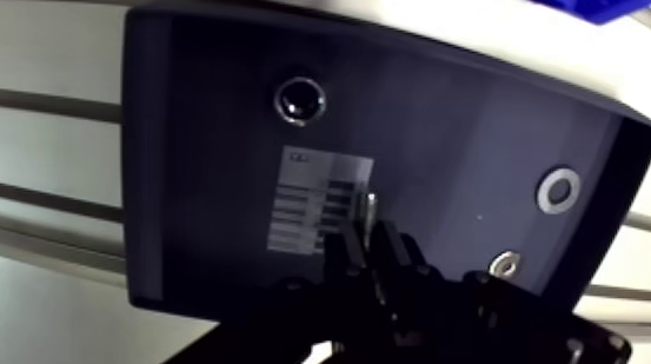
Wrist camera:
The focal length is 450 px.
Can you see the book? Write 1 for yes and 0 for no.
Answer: 0
Is there a dark tray in this image? Write 1 for yes and 0 for no.
Answer: 1
From the camera, how far is the spot at (218, 154)?
Answer: about 17.5 cm
Point to a small washer, then give the depth in cm.
Answer: (504, 263), 20.7 cm
Tell me how far into the scene the spot at (598, 11) sits, measured from the camera.
Answer: about 11.6 cm
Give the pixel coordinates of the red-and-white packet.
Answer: can't see any red-and-white packet
